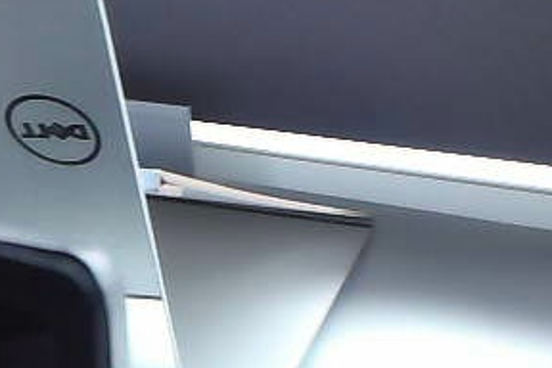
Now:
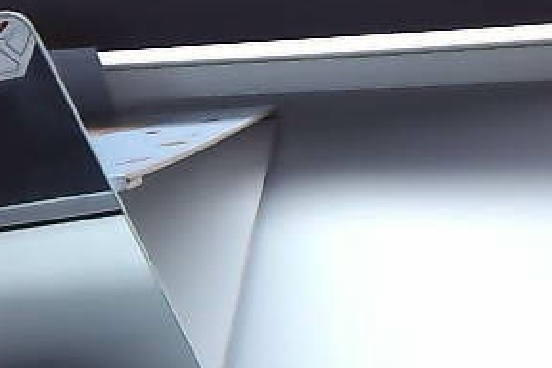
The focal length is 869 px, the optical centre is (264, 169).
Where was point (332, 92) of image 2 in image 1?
[441, 214]
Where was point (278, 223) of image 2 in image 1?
[342, 333]
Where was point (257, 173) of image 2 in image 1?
[334, 280]
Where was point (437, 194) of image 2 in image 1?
[547, 349]
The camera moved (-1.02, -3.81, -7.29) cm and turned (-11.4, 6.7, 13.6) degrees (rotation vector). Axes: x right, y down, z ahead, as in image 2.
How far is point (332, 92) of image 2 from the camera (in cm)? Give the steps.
Same point in image 1: (441, 214)
Lens distortion: small
Without the rotation = (441, 214) rotated by (11.4, -6.7, -13.6) degrees = (325, 11)
Parallax in y = 11 - 92 = -81 px
Pixels from centre = 11 - 169 = -158 px
Depth = (focal length · move down - pixels from centre · move ahead) / parallax = (869 · (-3.81) - (-158) · (-7.29)) / (-81) = (-3310.89 - 1151.82) / (-81) = -4462.71 / (-81) = 55.1 cm
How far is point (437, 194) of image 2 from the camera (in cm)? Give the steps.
Same point in image 1: (547, 349)
Lens distortion: small
Without the rotation = (547, 349) rotated by (11.4, -6.7, -13.6) degrees = (448, 116)
Parallax in y = 116 - 194 = -78 px
Pixels from centre = 116 - 169 = -53 px
Depth = (focal length · move down - pixels from centre · move ahead) / parallax = (869 · (-3.81) - (-53) · (-7.29)) / (-78) = (-3310.89 - 386.37) / (-78) = -3697.26 / (-78) = 47.4 cm
